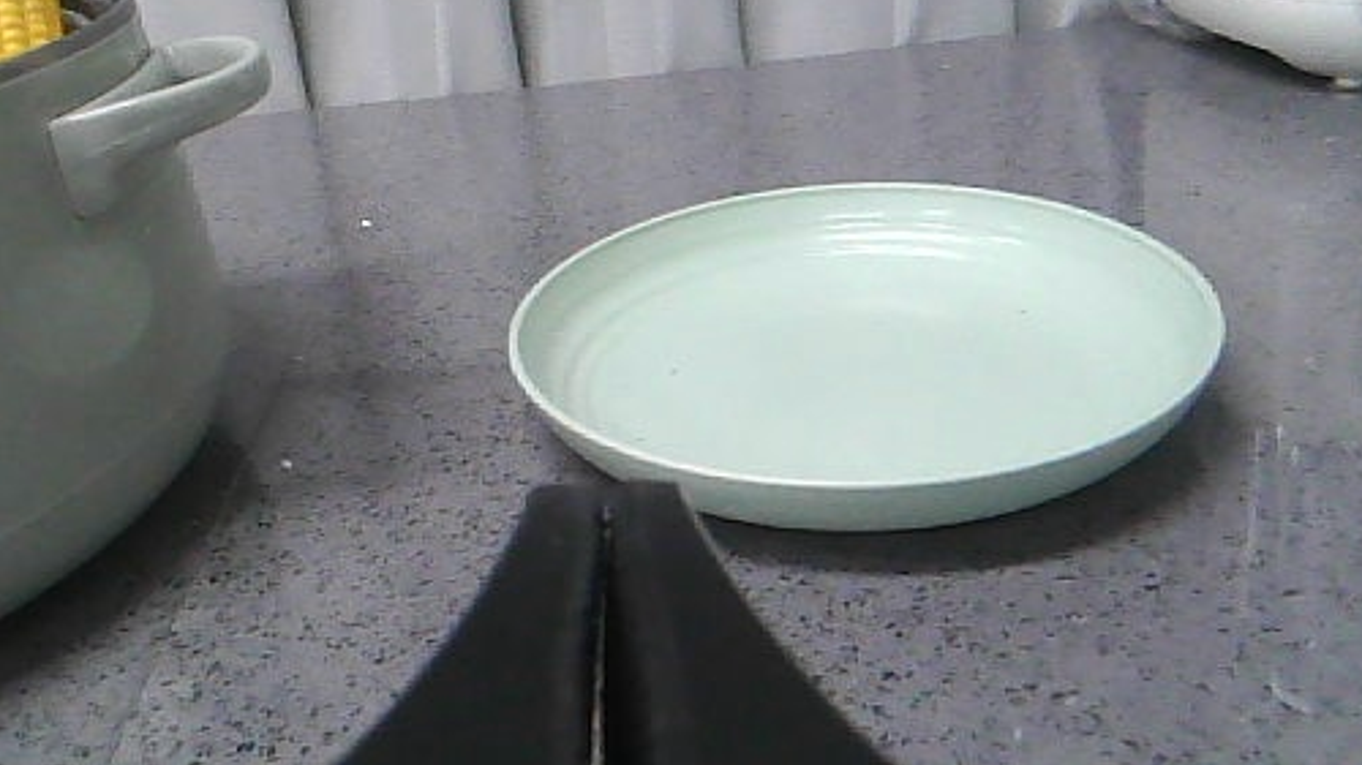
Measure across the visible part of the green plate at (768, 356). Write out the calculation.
Real size ≈ 18.7 cm
Edges: (508, 356), (1221, 356)
Size in the image = 1221 - 508 = 713 px
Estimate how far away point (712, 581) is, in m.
0.097
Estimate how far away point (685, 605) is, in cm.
9.3
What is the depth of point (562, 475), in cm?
37.6
